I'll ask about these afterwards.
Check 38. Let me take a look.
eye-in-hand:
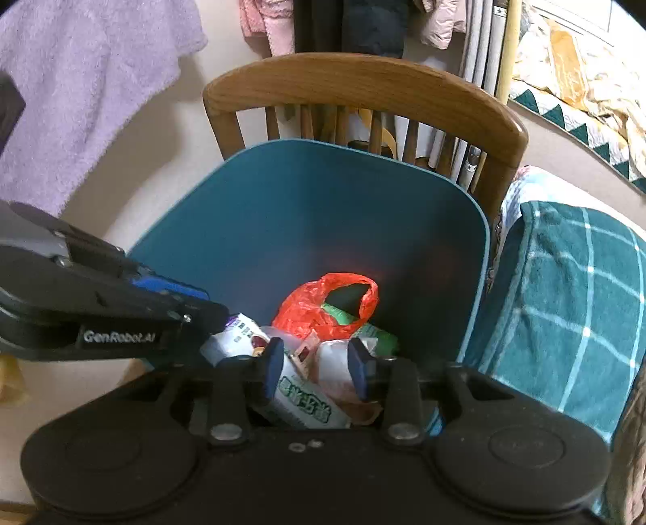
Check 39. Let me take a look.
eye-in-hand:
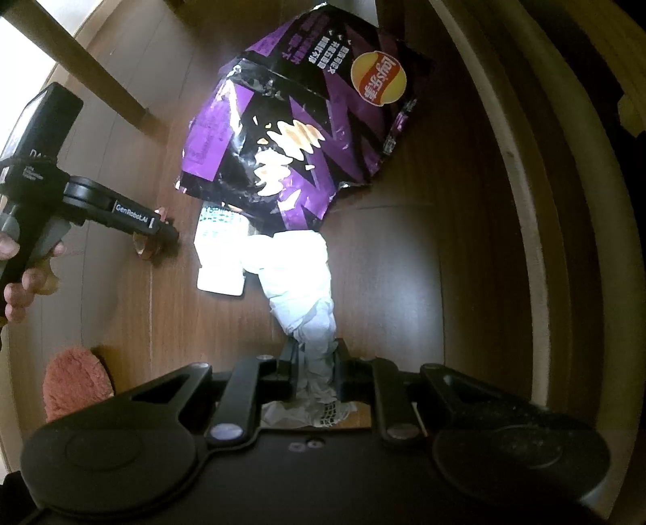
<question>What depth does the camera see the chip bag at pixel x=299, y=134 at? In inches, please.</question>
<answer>9.0 in.</answer>
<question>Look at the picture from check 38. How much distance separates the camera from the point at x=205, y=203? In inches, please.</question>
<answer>9.3 in.</answer>
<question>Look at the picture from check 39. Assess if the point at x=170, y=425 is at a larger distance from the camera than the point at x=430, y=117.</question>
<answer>No.</answer>
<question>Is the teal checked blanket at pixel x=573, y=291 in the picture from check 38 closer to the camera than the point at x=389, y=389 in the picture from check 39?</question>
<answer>No.</answer>
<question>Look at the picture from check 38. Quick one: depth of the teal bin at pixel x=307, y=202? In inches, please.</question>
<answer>12.1 in.</answer>
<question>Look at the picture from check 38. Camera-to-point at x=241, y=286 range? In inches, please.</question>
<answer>13.0 in.</answer>
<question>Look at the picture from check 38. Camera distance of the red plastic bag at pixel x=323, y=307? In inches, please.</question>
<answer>15.9 in.</answer>
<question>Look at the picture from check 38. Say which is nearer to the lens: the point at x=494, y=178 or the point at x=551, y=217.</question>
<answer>The point at x=494, y=178.</answer>
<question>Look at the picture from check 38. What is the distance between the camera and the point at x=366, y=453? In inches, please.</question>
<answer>2.0 in.</answer>
